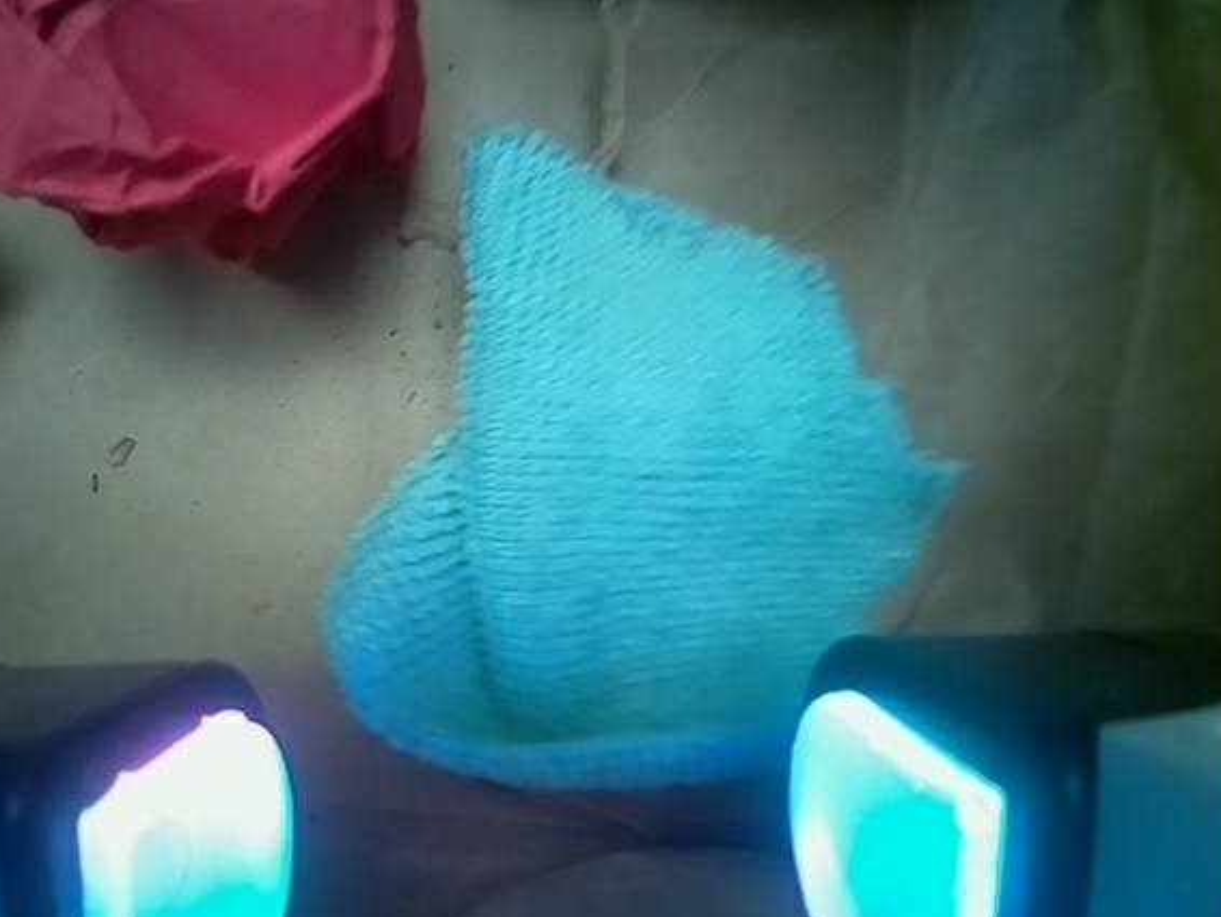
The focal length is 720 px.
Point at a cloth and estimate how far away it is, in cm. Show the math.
Location: (674, 495)
Edges: (562, 786), (737, 228)
Span in pixels = sqrt((737 - 562)^2 + (786 - 228)^2) = 585 px
True span ≈ 6.8 cm
Distance from the camera = focal length * true span / span in pixels = 720 * 6.8 / 585 = 8.4 cm
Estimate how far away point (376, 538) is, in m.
0.08
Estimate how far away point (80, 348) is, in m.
0.10
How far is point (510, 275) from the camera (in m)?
0.08
